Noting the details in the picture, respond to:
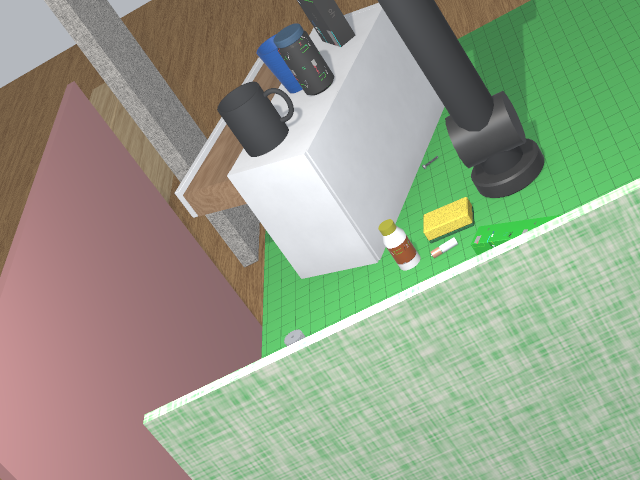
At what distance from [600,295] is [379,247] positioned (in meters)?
0.710

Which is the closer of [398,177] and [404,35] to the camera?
[404,35]

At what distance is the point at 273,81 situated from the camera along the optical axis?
8.722 feet

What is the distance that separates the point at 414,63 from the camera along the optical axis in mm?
2525

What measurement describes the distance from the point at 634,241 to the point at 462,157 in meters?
0.641

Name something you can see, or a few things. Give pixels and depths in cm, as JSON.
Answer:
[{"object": "jar", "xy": [303, 59], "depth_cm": 226.0}, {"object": "bottle", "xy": [399, 245], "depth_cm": 217.2}]

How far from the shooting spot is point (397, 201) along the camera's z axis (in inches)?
93.13

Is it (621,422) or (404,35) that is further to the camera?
(404,35)

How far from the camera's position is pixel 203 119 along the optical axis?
16.353 ft

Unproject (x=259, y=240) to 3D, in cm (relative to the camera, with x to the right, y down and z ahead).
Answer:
(-19.5, 0.2, 395.0)

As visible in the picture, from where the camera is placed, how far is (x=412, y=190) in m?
2.404

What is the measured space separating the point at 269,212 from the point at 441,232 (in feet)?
1.055

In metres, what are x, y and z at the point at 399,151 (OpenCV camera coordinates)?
(0.156, -0.174, 2.408)

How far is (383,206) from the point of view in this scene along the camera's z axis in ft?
7.612

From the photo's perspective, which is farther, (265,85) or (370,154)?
(265,85)

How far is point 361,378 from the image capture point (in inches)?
66.60

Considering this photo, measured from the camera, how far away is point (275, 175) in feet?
7.228

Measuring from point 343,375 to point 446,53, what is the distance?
64.6 centimetres
